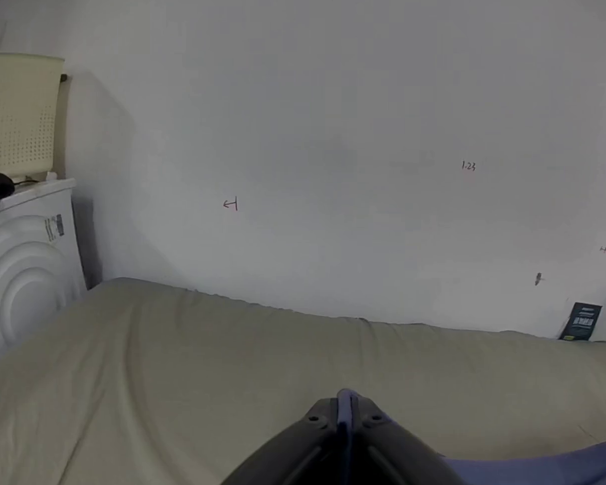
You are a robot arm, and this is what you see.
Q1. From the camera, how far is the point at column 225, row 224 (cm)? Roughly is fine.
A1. ~84 cm

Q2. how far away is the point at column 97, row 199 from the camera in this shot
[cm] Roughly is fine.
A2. ~93 cm

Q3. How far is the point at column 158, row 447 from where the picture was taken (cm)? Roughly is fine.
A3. ~32 cm

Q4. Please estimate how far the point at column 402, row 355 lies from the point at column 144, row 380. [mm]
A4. ~571 mm

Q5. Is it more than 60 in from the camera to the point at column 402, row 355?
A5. no

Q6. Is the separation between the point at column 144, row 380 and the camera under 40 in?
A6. yes

